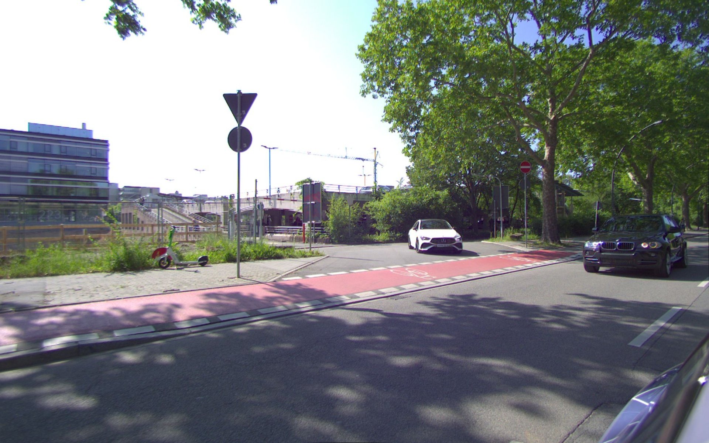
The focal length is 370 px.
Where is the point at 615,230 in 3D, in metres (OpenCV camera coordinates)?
(7.94, 0.37, 10.94)

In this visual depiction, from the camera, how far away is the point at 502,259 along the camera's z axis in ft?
44.1

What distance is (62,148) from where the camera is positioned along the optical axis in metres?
76.2

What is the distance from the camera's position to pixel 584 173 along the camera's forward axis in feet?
152

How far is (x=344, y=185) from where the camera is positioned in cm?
3025

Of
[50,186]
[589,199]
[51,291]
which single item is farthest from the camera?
[50,186]

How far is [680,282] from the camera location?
867 centimetres

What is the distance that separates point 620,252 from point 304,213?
1032 centimetres

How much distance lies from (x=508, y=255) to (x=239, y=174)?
11.0 meters

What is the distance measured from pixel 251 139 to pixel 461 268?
7.01 metres

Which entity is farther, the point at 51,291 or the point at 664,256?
the point at 664,256

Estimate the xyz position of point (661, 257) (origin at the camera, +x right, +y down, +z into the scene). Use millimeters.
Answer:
(8027, 995, 9442)

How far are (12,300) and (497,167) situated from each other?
108 ft

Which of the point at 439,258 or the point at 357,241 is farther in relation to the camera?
the point at 357,241

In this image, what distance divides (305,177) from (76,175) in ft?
222

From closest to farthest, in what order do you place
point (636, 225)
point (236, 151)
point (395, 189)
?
point (236, 151), point (636, 225), point (395, 189)

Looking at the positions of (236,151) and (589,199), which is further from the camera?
(589,199)

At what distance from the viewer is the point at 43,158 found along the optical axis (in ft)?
229

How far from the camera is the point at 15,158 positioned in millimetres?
67523

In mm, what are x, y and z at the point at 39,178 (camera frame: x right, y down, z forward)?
(-58859, -7154, 69502)

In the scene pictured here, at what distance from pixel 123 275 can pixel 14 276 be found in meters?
2.16

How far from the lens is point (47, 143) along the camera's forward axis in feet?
230

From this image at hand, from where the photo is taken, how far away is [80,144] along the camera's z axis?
7356cm
